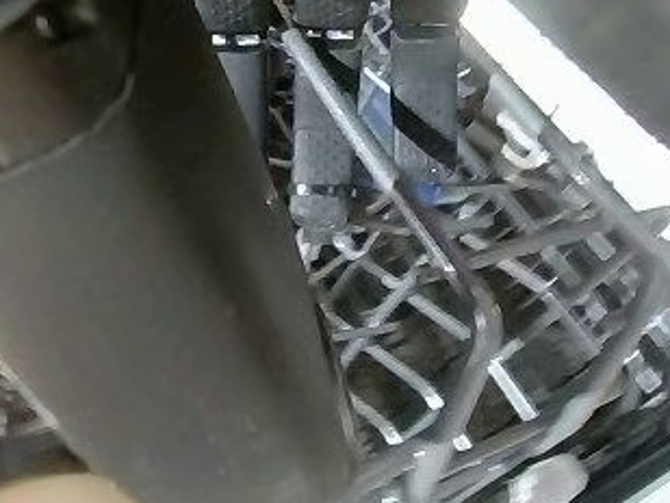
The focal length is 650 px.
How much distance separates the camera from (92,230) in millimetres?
65

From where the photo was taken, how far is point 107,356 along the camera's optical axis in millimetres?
77

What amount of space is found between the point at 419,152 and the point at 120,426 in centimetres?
8.7

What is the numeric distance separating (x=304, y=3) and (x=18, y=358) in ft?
0.290

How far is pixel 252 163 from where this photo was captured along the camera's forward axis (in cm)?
7.8

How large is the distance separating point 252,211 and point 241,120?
1.1cm

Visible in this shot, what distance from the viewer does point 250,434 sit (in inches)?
3.62

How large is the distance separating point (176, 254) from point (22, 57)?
27 mm

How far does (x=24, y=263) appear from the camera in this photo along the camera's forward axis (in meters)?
0.066

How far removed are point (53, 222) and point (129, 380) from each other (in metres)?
0.025

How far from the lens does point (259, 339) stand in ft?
0.278

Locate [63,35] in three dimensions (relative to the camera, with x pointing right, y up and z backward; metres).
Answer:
(-0.023, 0.018, -0.052)

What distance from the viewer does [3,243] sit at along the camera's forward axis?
6.4cm

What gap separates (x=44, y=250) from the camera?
2.58 inches

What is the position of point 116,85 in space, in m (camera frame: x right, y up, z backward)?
(-0.020, 0.015, -0.058)

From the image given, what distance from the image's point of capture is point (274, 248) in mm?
84

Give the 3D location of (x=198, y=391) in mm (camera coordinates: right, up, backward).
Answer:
(-17, -18, -84)

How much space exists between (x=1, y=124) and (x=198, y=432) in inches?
1.94
